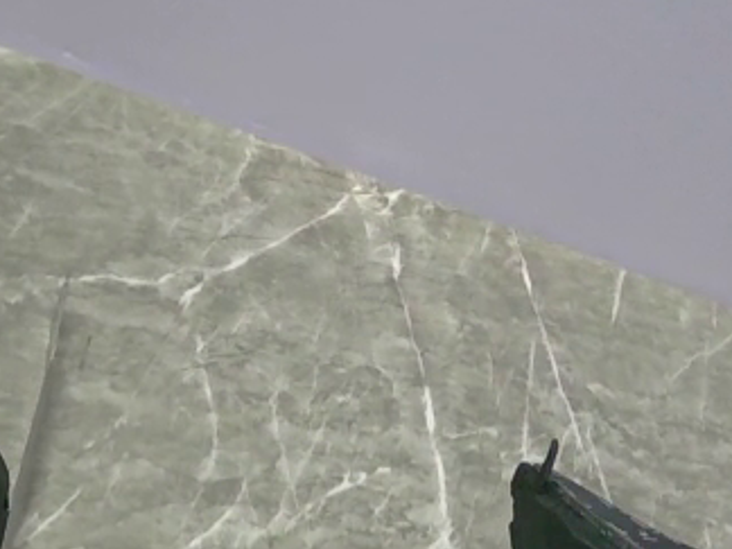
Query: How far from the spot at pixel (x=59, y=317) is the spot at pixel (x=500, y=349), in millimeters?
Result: approx 262 mm
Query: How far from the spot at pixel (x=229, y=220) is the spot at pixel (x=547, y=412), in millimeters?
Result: approx 218 mm
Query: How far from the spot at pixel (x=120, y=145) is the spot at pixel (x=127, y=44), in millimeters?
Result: approx 69 mm
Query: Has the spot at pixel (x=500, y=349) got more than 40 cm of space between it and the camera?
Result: Yes.
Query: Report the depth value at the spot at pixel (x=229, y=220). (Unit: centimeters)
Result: About 51.9 cm from the camera.
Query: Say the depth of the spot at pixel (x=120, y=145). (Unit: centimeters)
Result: Maybe 52.4 cm.
